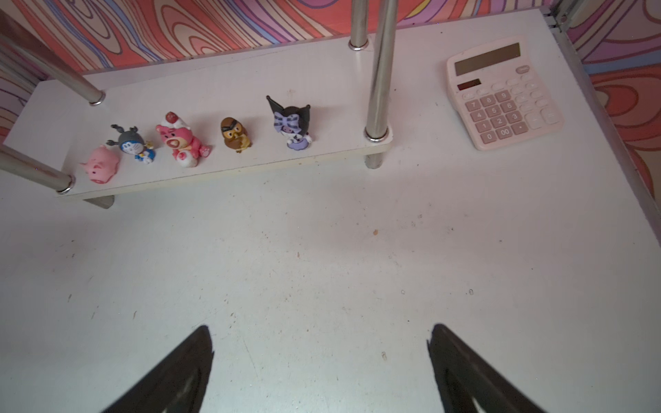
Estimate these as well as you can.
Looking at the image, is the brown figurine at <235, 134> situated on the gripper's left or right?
Left for the brown figurine at <235, 134>.
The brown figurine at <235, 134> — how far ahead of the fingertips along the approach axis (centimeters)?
23.6 cm.
